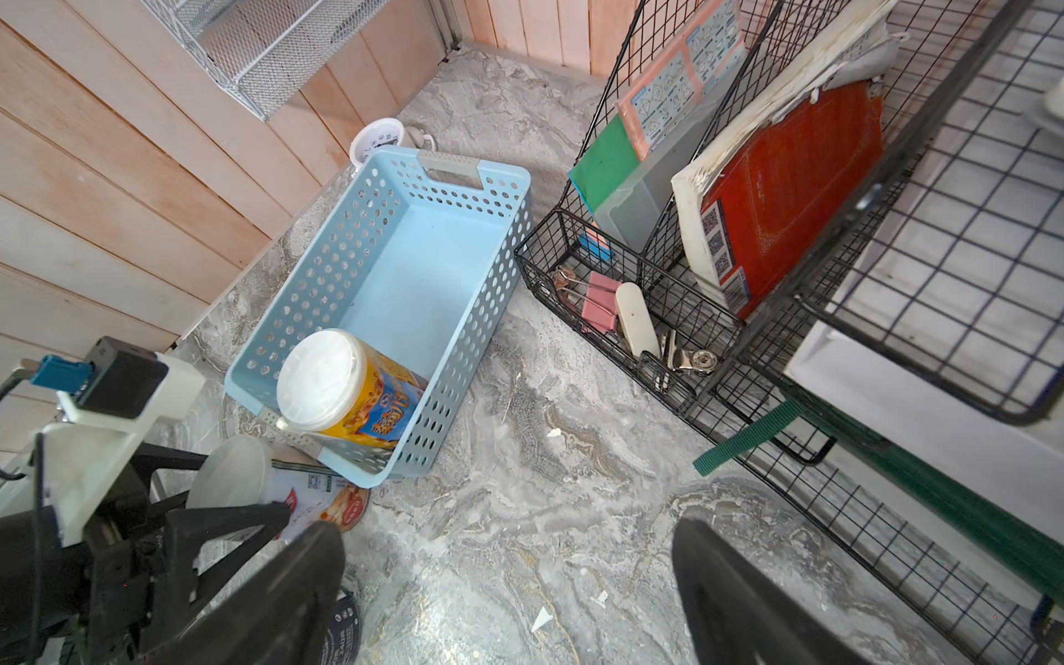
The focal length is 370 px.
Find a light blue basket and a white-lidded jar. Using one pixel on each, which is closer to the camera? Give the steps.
Light blue basket: pixel (404, 273), depth ~ 46.7 cm
White-lidded jar: pixel (349, 393), depth ~ 24.8 cm
Compare the depths: 24.8 < 46.7
Closer to the camera: white-lidded jar
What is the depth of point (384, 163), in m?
0.454
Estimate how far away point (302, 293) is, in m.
0.411
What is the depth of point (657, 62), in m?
0.313
